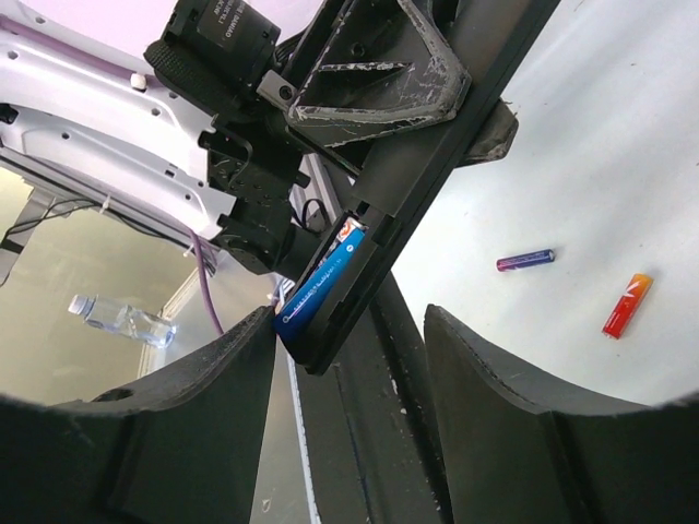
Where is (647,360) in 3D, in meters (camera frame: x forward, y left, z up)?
(0.247, -0.171, -0.056)

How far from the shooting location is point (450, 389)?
11.0 centimetres

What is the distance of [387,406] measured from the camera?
371 mm

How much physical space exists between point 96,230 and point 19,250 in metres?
1.107

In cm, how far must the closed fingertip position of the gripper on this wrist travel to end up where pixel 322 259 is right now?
2.1

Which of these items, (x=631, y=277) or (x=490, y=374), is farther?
(x=631, y=277)

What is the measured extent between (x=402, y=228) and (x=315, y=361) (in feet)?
0.163

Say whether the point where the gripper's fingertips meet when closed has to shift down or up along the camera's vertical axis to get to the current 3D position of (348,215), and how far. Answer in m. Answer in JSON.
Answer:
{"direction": "up", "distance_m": 0.034}

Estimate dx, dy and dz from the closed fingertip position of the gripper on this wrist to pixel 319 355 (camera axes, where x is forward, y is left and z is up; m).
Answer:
(-0.016, 0.010, -0.011)

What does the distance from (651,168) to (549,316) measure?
0.407ft

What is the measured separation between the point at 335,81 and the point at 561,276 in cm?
22.6

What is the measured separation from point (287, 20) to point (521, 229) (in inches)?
20.28

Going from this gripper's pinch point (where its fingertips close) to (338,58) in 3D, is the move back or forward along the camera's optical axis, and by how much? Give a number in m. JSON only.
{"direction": "forward", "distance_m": 0.024}

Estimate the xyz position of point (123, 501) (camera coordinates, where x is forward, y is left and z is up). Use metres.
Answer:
(0.057, 0.031, -0.032)

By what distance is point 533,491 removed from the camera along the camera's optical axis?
6.5 cm

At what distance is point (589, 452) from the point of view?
0.050 m

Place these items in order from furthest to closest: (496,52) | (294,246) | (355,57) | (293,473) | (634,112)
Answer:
(294,246) > (293,473) > (634,112) > (355,57) > (496,52)

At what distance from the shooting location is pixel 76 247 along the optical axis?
1.731 metres

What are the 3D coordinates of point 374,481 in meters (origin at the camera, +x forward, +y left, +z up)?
(0.344, -0.016, -0.176)

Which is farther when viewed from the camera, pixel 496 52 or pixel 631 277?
pixel 631 277

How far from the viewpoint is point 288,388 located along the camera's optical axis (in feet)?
1.605

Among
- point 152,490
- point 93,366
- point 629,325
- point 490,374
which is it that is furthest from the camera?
point 93,366

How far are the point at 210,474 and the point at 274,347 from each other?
59mm

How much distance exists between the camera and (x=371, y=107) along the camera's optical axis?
0.495 feet

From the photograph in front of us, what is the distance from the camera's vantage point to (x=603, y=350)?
26.6cm

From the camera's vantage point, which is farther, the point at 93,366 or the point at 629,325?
the point at 93,366

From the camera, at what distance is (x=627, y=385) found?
0.816 feet
